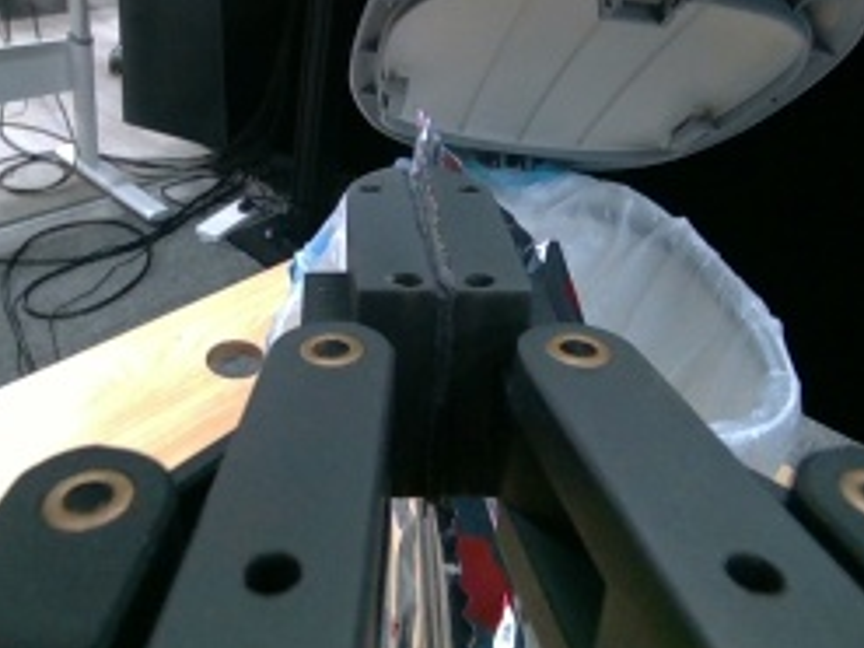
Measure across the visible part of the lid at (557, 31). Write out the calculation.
True span ≈ 18.6 cm
Edge pixels: (365, 16), (843, 55)
Span in the image = √((843 − 365)² + (55 − 16)²) = 480 px
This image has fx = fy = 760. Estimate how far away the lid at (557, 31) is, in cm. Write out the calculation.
Depth = focal length × true span ÷ span in the image = 760 × 18.6 ÷ 480 = 29.5 cm
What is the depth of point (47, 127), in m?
2.409
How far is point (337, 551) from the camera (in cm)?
5.3
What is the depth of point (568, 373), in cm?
7.4
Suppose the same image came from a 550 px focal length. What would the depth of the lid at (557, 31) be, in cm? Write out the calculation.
Depth = focal length × true span ÷ span in the image = 550 × 18.6 ÷ 480 = 21.3 cm
